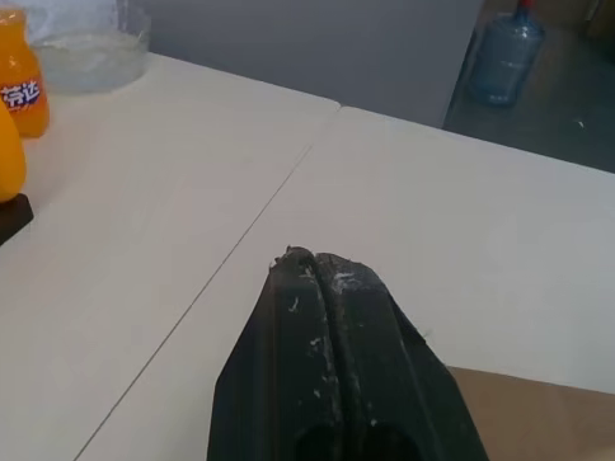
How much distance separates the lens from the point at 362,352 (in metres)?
0.066

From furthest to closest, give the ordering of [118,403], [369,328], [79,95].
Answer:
[79,95], [118,403], [369,328]

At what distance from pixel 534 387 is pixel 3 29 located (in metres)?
0.470

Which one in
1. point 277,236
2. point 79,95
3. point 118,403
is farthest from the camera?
point 79,95

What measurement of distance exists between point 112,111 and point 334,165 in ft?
0.824

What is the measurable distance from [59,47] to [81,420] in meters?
0.407

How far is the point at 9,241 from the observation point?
36.4 cm

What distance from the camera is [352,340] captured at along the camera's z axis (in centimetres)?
6.7

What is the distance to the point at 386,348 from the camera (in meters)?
0.067

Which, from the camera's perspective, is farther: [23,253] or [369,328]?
[23,253]

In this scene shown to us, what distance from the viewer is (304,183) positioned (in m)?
0.470

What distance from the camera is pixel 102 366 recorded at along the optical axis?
299 mm

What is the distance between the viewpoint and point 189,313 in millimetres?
338

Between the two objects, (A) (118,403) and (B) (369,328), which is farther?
(A) (118,403)

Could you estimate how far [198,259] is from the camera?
377mm

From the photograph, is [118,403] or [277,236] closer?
[118,403]

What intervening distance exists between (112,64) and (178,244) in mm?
289

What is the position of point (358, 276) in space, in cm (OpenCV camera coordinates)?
(0.8, 0.7, 8.1)

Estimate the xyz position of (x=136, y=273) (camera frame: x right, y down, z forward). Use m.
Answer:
(-0.125, 0.032, 0.359)

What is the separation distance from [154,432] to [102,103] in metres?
0.398

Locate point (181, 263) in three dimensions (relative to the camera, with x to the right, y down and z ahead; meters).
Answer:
(-0.096, 0.025, 0.372)

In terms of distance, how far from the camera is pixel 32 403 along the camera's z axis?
27.5 centimetres
